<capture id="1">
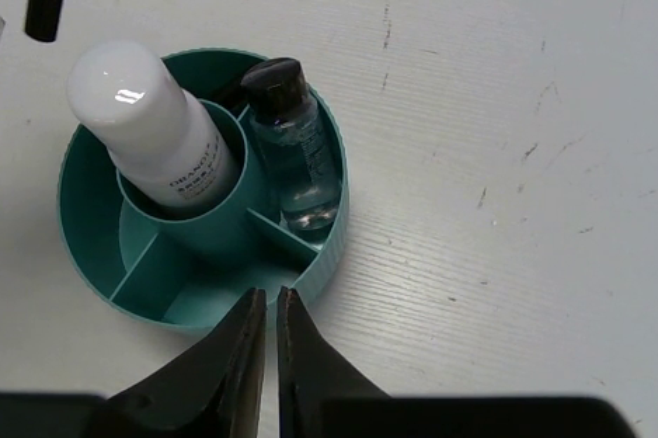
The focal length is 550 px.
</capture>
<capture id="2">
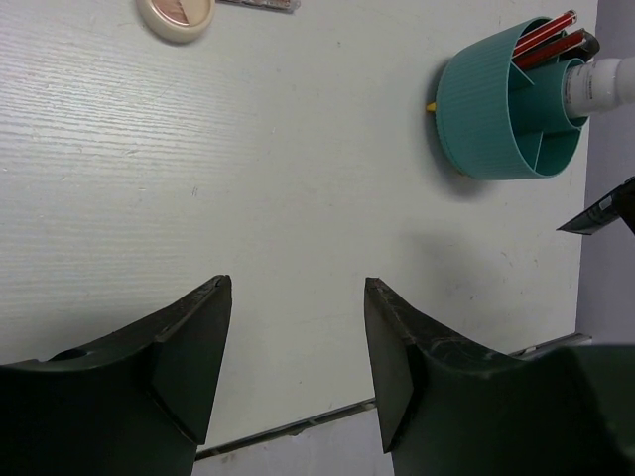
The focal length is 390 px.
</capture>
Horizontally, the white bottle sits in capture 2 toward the right.
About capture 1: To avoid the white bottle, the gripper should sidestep right.
